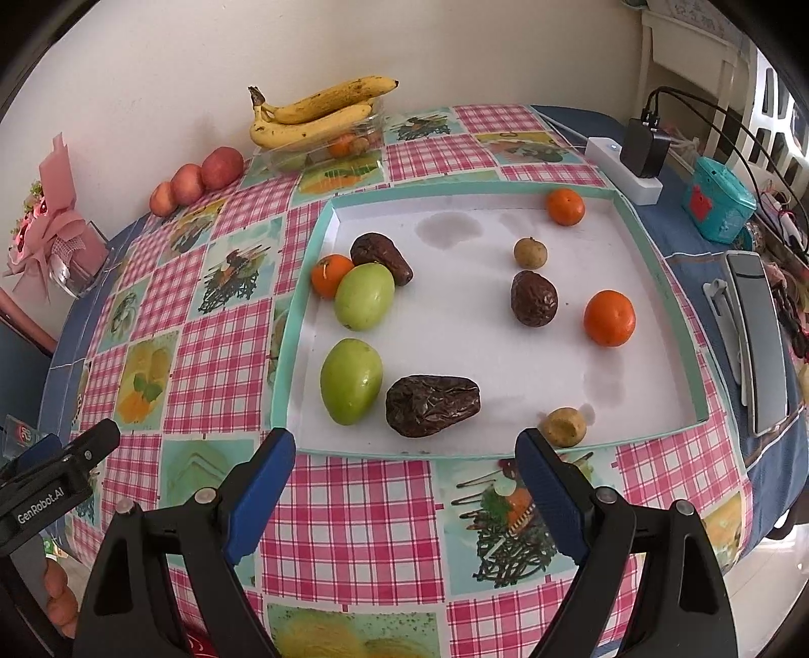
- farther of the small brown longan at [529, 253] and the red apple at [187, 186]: the red apple
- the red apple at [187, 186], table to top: 0.061 m
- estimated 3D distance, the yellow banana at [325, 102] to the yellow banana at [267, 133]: 0.088 m
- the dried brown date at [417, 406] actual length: 0.054 m
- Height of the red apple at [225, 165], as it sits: 0.058 m
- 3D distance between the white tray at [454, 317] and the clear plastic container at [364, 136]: 0.289 m
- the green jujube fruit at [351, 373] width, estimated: 0.038 m
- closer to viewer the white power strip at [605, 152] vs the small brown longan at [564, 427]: the small brown longan
